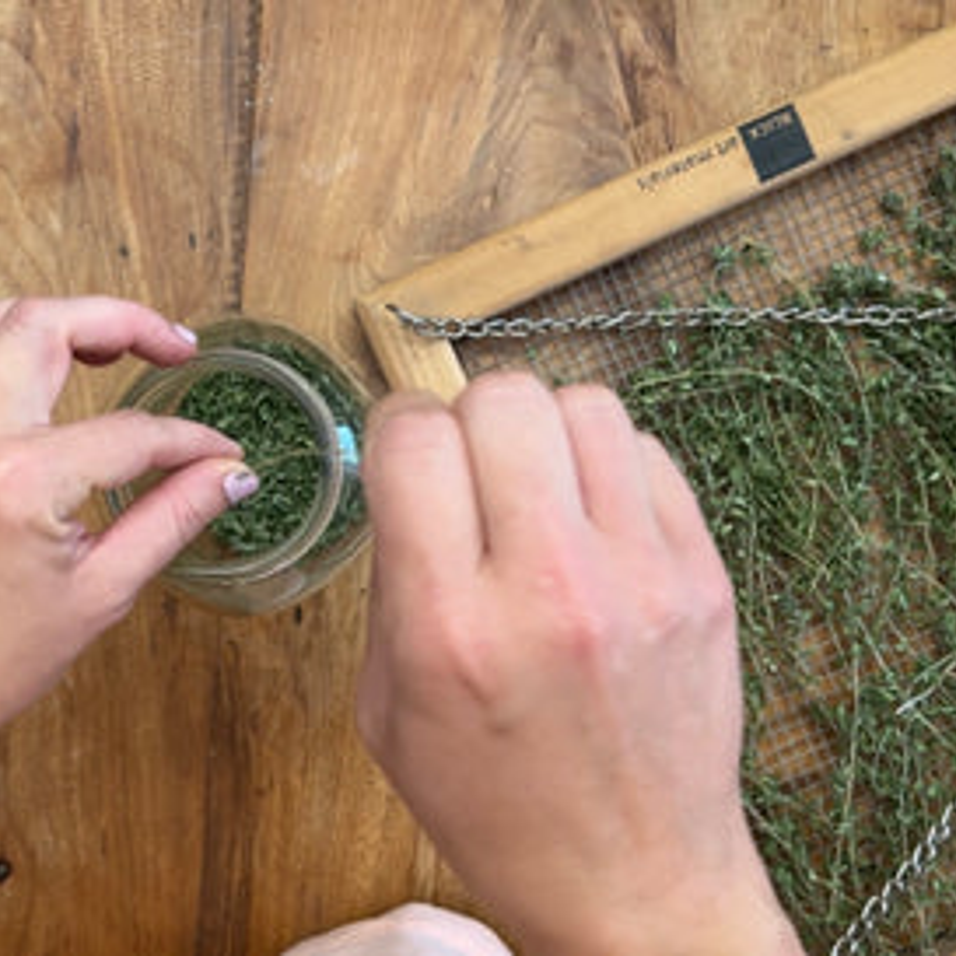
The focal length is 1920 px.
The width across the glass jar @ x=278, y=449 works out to 90mm.
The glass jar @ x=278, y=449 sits 602mm from the camera.
